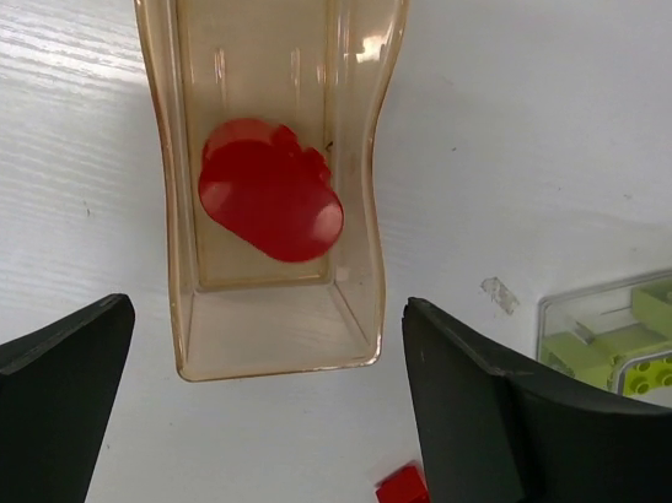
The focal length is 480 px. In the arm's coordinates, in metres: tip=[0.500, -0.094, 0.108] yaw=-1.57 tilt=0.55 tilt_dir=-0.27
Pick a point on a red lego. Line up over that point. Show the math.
Red lego: at (403, 495)
Where the gripper would land: (238, 225)
Offset right in the picture ≈ 0.097 m
Offset up in the picture ≈ -0.175 m
Picture right, in the arm's axes = (cos(yaw), sin(yaw)) = (cos(-1.57), sin(-1.57)) = (0.001, -1.000)
Picture up, in the arm's axes = (-sin(yaw), cos(yaw)) = (1.000, 0.001)
Move = offset right × picture right + offset up × picture up = 0.097 × (0.001, -1.000) + (-0.175) × (1.000, 0.001) = (-0.175, -0.097) m
Target = tip + move = (0.500, -0.094) + (-0.175, -0.097) = (0.325, -0.191) m
Distance to move = √((-0.175)² + (-0.097)²) = 0.200 m
Lined up already (within 0.02 m)? 0.200 ≥ 0.02, so no
